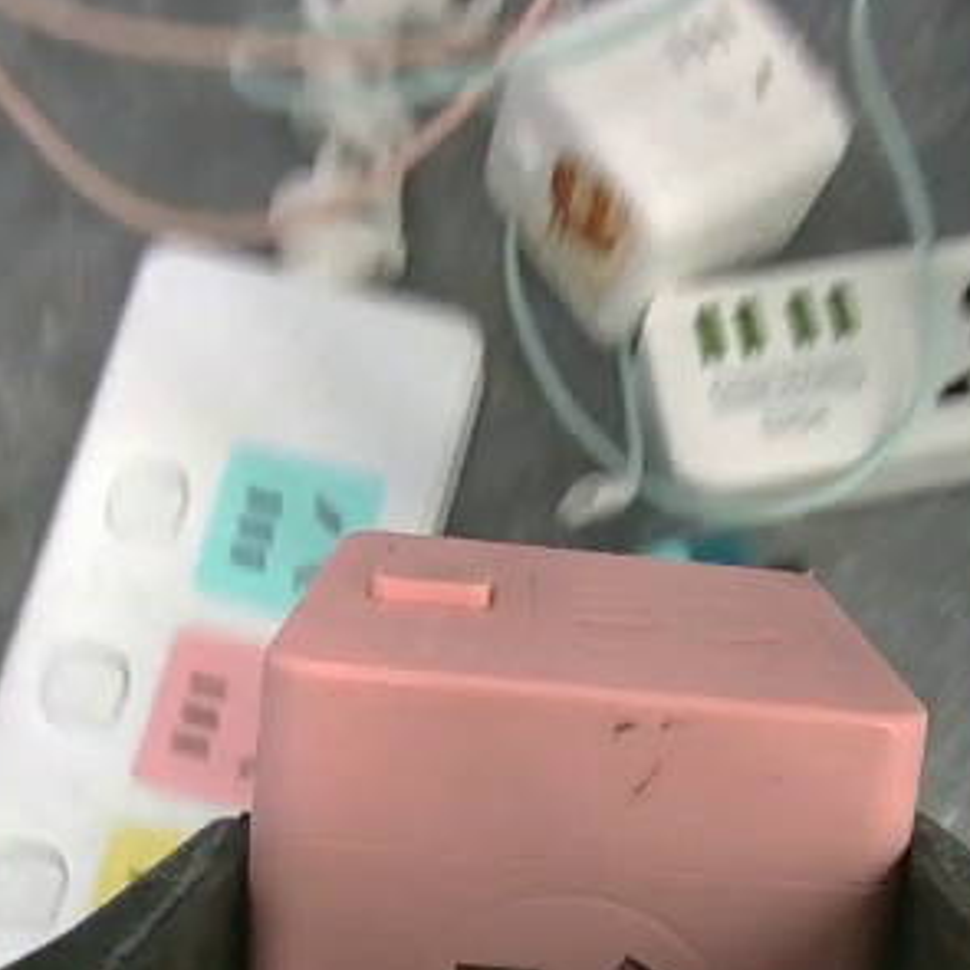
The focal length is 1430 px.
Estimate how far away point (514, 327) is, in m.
0.35
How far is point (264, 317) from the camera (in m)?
0.32
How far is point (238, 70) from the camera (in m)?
0.36
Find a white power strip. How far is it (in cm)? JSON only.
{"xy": [780, 350], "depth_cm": 32.5}
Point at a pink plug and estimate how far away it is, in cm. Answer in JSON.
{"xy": [586, 777], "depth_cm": 12.0}
